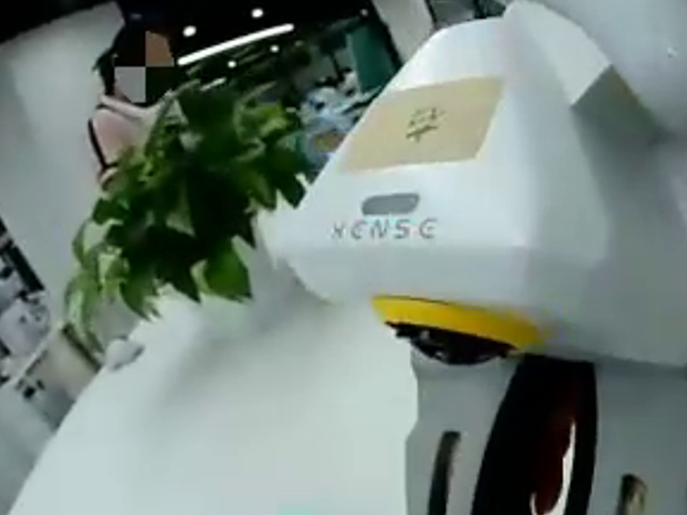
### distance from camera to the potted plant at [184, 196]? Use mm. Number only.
559

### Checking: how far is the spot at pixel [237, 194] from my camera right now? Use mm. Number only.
601

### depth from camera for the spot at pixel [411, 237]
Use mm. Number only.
60

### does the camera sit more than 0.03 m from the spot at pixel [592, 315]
yes

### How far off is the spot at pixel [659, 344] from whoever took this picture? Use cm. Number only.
6.1

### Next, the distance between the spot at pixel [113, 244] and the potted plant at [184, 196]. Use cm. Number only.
12.9

